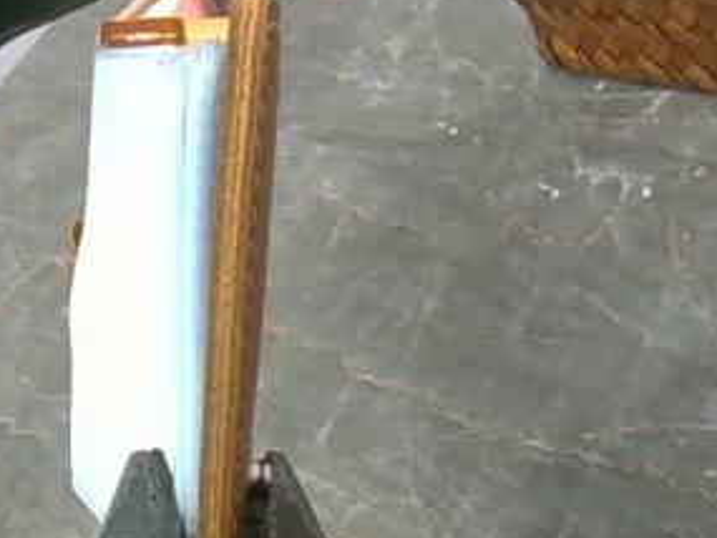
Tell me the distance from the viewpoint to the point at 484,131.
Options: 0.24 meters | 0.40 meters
0.40 meters

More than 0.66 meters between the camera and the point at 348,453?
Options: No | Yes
No

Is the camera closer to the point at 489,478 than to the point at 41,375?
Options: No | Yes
Yes

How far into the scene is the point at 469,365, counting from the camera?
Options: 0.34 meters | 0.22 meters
0.34 meters

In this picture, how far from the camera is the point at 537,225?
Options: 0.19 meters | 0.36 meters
0.36 meters

